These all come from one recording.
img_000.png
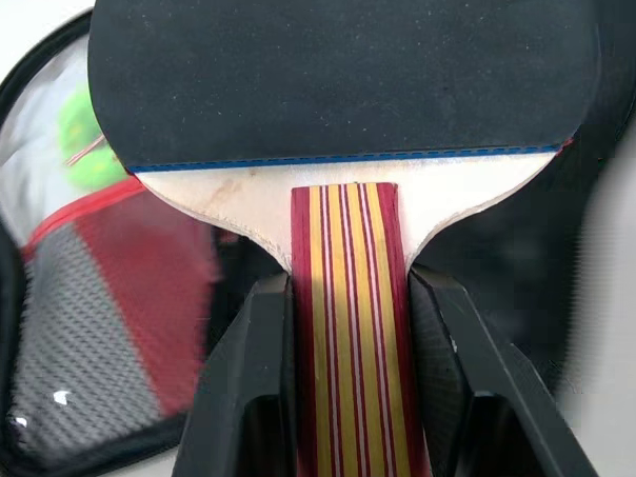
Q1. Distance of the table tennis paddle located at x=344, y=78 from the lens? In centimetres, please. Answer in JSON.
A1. {"value_cm": 10.7}

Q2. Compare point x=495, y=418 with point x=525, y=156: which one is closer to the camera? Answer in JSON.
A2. {"value": "point x=495, y=418"}

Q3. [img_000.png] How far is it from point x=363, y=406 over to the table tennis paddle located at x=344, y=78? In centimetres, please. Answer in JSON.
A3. {"value_cm": 7.9}

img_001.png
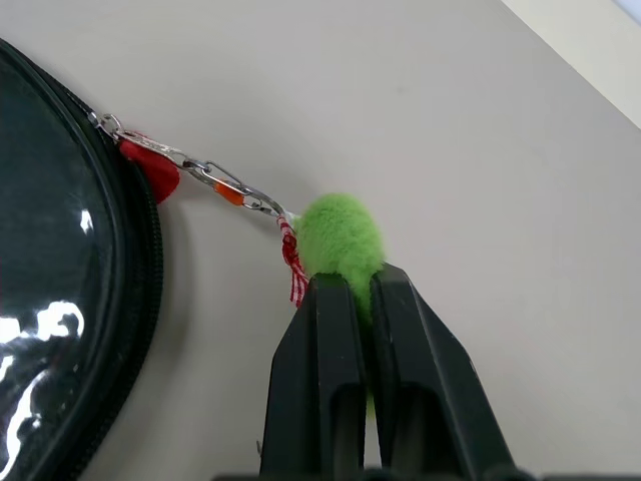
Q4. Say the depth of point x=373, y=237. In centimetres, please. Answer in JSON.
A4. {"value_cm": 9.0}

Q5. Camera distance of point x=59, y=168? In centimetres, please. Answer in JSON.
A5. {"value_cm": 10.8}

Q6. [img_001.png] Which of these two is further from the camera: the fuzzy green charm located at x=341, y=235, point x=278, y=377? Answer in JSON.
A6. {"value": "fuzzy green charm located at x=341, y=235"}

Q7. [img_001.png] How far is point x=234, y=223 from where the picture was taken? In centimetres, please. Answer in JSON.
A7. {"value_cm": 12.2}

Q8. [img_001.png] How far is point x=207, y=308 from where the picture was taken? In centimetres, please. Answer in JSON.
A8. {"value_cm": 11.2}

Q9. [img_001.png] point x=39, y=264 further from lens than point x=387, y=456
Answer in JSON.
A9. {"value": true}

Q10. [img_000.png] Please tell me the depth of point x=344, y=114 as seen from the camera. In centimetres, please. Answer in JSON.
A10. {"value_cm": 10.5}

